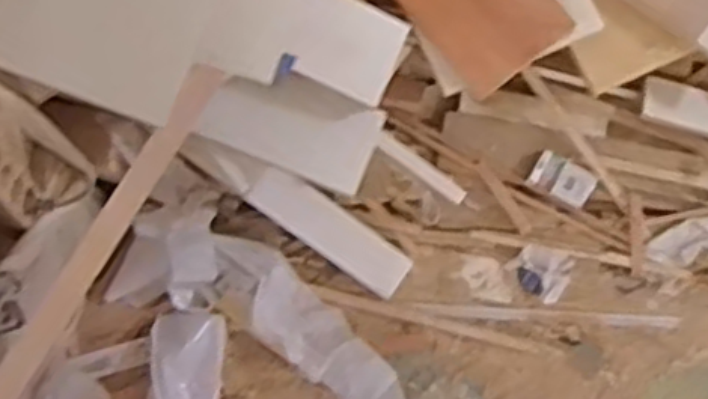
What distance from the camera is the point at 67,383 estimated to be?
1372 mm

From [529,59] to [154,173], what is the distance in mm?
600

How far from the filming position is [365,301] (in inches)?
58.01

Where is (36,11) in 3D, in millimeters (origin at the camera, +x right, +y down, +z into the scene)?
(-465, -275, 1376)

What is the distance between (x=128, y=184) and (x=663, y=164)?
855 mm

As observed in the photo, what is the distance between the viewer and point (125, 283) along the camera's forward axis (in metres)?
1.426

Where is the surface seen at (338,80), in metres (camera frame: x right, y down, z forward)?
(-0.022, -0.166, 1.320)

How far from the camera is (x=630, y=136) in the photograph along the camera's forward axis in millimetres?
1536

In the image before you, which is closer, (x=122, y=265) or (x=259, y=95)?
(x=259, y=95)

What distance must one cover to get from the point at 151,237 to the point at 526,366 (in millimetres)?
614

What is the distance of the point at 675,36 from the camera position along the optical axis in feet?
4.773

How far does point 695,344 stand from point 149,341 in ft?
2.800

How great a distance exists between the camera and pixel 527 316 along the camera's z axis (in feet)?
4.902

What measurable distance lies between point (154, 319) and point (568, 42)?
2.490 feet

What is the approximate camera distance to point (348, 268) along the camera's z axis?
1469mm

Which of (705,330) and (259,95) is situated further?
(705,330)

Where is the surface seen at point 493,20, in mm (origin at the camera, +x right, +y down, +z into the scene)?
(214, -275, 1459)

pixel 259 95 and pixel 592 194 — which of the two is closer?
pixel 259 95

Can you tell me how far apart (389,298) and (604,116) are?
46.0 cm

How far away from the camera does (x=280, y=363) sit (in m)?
1.441

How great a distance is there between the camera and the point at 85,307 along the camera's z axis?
4.657 feet
